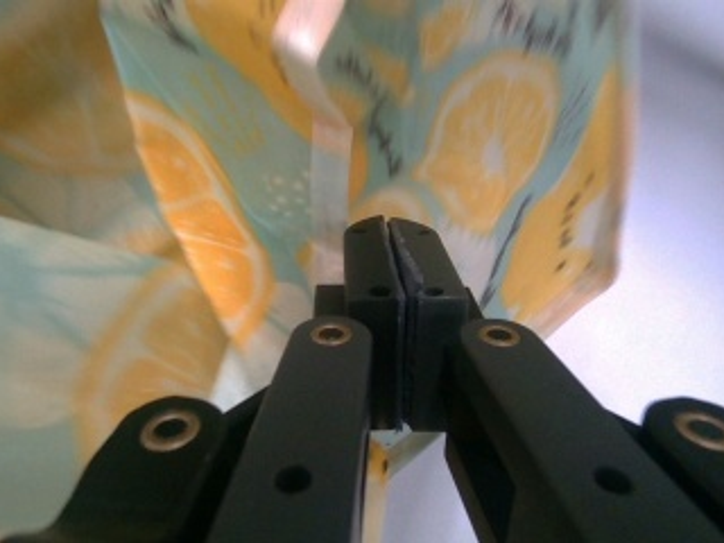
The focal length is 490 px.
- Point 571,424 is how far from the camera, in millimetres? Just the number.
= 59
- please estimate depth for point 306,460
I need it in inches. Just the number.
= 2.1
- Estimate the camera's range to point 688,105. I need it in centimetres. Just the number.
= 24.9
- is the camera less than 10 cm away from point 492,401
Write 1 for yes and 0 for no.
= 1
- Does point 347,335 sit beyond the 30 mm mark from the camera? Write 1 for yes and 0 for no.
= 1
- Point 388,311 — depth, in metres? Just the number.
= 0.086
